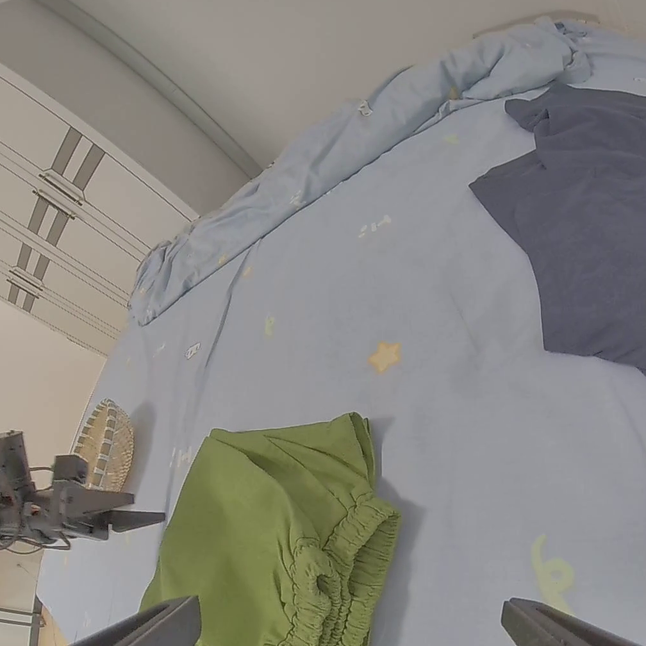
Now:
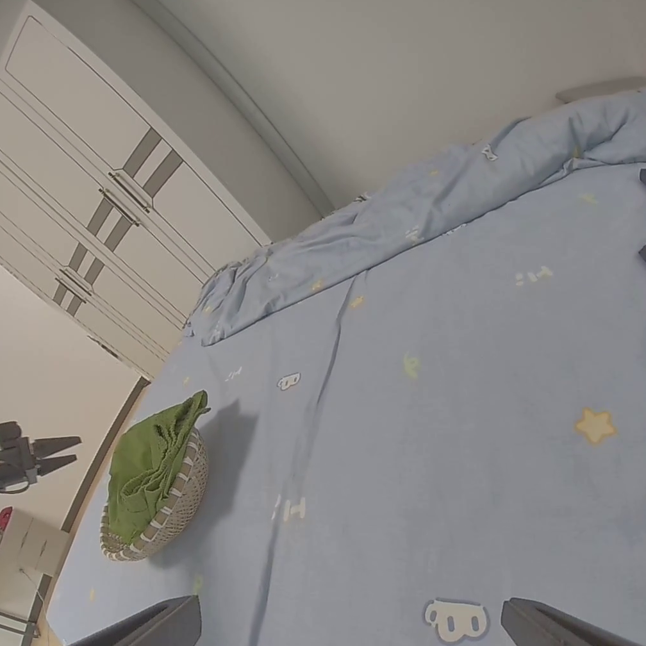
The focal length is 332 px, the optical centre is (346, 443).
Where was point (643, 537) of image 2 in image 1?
[404, 452]
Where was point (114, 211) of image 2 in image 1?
[50, 208]
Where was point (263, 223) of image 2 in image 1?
[190, 199]
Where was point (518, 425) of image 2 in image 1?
[327, 365]
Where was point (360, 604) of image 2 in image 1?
hidden
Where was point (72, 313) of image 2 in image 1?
[27, 309]
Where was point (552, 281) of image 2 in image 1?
[388, 227]
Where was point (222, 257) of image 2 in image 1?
[155, 237]
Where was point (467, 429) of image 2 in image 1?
[293, 374]
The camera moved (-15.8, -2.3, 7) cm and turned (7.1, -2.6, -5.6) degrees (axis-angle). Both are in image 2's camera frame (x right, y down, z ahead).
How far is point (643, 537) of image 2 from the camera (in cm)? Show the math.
Same point in image 1: (404, 452)
Lens distortion: too large to triangulate
Depth ≈ 18.2 cm
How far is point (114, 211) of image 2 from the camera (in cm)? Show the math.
Same point in image 1: (50, 208)
Lens distortion: too large to triangulate
Depth ≈ 108.0 cm
